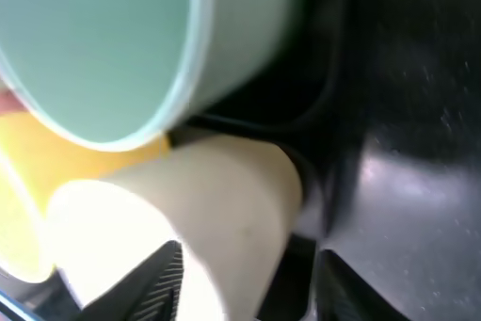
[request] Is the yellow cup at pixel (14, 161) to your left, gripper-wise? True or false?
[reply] True
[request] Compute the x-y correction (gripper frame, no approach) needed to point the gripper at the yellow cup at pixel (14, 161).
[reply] Left 0.077 meters / up 0.027 meters
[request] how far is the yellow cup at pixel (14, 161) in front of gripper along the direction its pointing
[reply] 0.017 meters
